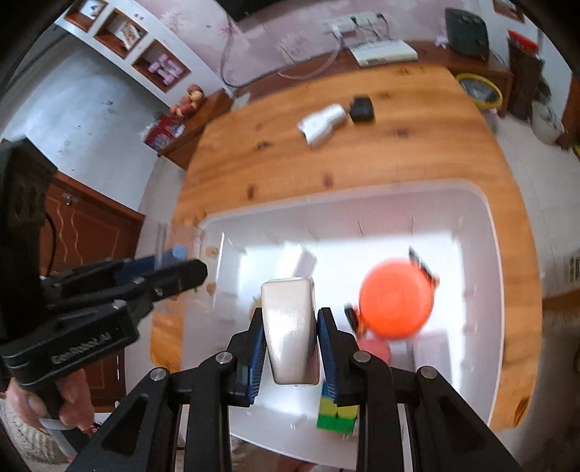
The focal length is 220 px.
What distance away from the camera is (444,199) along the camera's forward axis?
0.161 metres

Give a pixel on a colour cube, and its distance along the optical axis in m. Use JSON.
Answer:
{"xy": [336, 414], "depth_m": 0.159}

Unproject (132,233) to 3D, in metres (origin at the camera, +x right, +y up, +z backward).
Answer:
(-1.700, 0.252, -1.912)

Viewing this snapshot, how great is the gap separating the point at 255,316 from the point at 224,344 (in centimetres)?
19.9

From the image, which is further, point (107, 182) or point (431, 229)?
point (107, 182)

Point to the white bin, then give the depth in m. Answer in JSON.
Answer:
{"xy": [486, 254], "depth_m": 0.134}

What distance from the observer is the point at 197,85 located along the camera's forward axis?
1.004m

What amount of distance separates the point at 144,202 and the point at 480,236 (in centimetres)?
255.7

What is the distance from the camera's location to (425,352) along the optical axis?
145 mm

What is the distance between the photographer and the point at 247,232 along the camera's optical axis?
276mm

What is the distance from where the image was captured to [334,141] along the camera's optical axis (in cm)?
31.5

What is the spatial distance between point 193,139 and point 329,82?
100.3cm

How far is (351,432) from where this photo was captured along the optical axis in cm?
14.8

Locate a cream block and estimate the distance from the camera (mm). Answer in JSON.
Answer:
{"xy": [290, 326], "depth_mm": 97}

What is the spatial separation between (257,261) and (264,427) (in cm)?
21.3

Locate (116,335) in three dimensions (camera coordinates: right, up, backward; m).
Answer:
(-0.073, -0.032, -0.067)

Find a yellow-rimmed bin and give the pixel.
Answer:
(478, 89)

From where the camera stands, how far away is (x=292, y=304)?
0.325 ft

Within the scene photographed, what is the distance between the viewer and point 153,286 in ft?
0.331

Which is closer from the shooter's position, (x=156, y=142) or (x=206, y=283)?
(x=206, y=283)

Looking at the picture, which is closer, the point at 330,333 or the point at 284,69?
the point at 330,333
